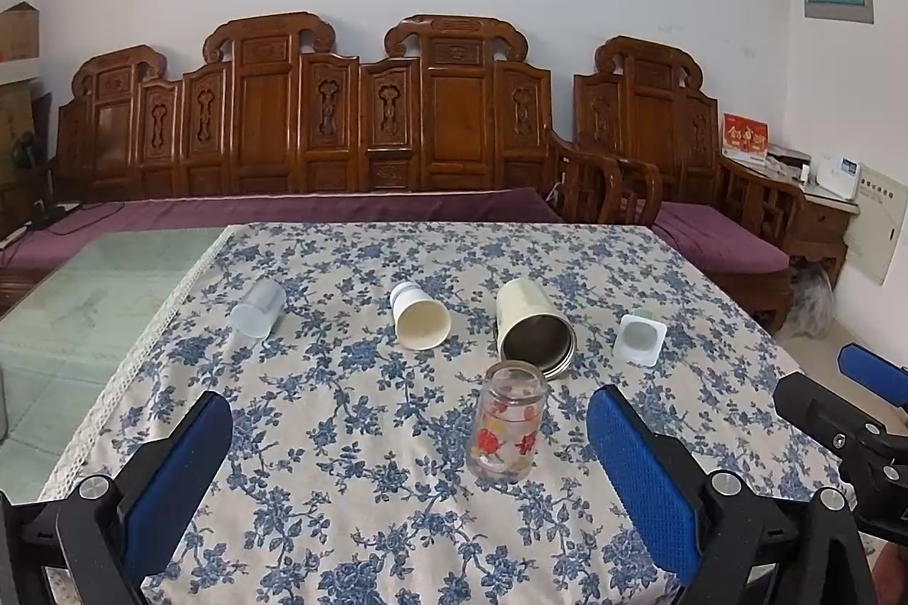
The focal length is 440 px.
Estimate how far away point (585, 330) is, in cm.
59.4
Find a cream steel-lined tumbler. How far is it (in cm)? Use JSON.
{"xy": [532, 326], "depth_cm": 50.9}
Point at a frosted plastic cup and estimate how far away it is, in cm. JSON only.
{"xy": [259, 308], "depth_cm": 55.9}
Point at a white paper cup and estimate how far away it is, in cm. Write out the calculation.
Pixel: (420, 316)
Endpoints: (415, 283), (427, 349)
Size in pixels = √((427 − 415)² + (349 − 283)²) = 67 px
Actual size ≈ 8.7 cm
Distance from the camera = focal length × actual size ÷ size in pixels = 440 × 8.7 ÷ 67 = 57.1 cm
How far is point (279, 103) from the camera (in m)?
1.497
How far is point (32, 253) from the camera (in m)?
1.049
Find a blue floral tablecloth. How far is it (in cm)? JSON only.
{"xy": [340, 463], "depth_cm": 38.9}
